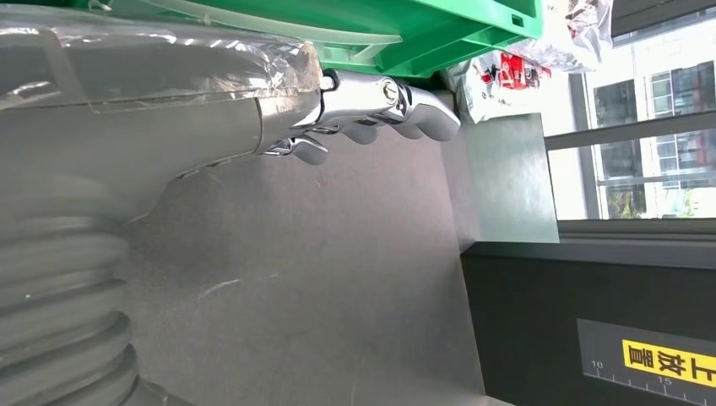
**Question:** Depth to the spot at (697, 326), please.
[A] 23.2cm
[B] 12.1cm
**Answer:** [A]

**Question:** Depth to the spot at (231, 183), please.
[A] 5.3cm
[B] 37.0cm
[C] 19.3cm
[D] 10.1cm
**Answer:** [C]

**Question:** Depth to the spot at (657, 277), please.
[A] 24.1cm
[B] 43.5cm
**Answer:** [A]

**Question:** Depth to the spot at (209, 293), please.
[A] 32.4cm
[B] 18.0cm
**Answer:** [B]

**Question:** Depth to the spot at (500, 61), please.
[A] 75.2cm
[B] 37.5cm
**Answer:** [B]

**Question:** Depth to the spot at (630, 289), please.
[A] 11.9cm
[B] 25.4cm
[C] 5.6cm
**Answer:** [B]

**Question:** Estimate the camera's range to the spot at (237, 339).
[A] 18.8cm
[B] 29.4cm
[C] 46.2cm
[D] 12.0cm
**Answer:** [A]

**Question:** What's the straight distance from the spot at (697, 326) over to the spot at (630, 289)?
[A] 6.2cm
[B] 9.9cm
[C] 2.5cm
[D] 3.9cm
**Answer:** [D]

